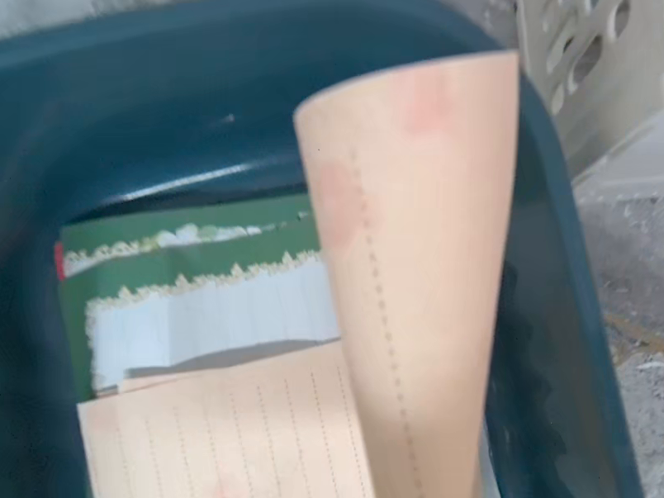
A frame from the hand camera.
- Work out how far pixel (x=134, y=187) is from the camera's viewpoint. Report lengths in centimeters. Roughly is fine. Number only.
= 19
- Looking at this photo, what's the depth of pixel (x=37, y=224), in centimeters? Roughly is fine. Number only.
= 19
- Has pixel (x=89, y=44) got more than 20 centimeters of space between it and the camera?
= No.
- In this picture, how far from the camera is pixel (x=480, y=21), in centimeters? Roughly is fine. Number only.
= 20
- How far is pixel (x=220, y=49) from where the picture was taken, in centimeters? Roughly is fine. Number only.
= 15
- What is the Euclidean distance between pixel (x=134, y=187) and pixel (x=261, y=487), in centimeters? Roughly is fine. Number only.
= 10
